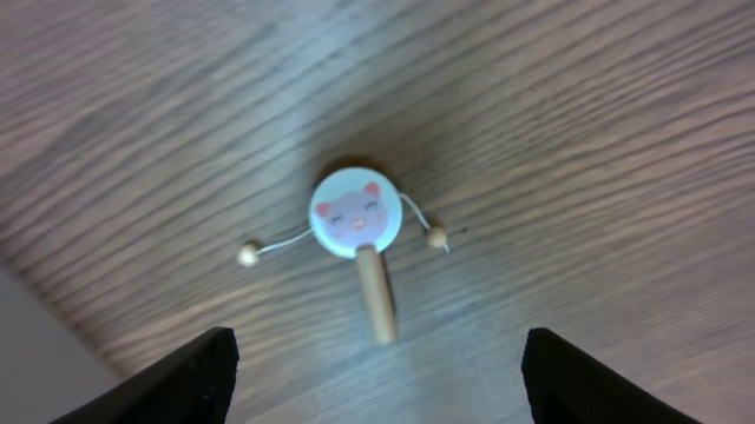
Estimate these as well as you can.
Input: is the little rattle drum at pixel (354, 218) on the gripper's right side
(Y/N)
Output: N
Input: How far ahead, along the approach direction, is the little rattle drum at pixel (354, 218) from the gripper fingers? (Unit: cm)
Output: about 11.6 cm
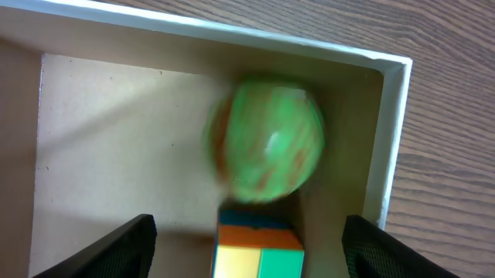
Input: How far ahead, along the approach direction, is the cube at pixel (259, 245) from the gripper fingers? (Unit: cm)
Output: about 2.9 cm
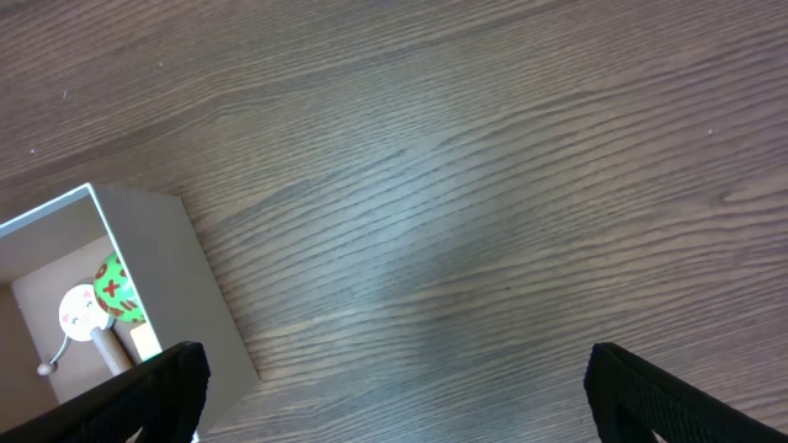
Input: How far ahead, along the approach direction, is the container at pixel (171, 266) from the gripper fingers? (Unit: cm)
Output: about 19.3 cm
